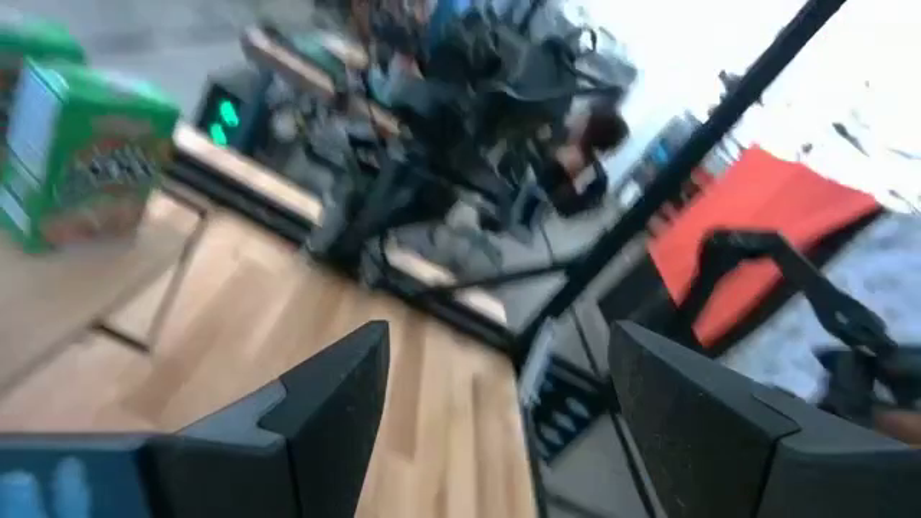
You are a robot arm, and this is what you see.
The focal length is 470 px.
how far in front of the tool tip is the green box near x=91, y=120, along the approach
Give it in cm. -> Around 19.2 centimetres
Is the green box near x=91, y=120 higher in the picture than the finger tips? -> Yes
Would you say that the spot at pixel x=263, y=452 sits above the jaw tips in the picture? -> No
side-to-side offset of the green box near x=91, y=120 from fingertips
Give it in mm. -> 235 millimetres left
